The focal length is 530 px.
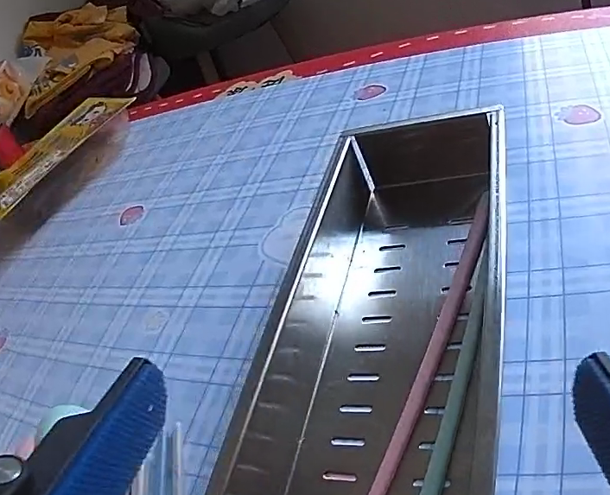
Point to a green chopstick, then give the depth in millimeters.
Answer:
(437,490), 178 millimeters

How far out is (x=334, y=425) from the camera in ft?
0.715

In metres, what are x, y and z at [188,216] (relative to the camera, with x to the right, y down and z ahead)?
(-0.088, -0.023, 0.395)

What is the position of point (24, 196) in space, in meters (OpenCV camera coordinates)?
(-0.277, -0.045, 0.469)

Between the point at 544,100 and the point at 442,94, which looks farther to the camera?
the point at 442,94

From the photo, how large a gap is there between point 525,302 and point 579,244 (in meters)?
0.042

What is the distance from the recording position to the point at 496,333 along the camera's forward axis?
171mm

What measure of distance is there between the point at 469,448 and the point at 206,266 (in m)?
0.207

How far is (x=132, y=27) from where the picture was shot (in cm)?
98.5

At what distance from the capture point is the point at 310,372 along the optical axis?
0.763 feet

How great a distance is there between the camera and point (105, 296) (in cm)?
36.0

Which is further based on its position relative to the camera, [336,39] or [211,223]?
[336,39]

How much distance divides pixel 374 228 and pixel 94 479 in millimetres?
234

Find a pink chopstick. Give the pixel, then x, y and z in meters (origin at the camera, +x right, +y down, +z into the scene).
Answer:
[411,403], at (0.042, 0.064, 0.208)

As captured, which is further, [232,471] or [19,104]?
[19,104]

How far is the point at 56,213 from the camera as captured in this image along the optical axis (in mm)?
509

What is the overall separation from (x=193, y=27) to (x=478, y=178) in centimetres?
87.3

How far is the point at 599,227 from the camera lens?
232 millimetres

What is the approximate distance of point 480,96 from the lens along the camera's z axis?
1.175 feet
